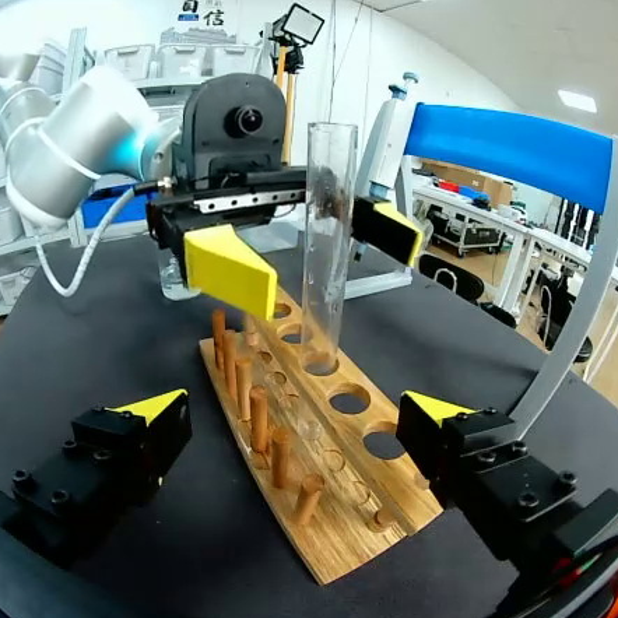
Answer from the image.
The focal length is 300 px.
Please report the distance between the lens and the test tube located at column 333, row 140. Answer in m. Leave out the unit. 0.103
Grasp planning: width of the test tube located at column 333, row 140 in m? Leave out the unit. 0.019
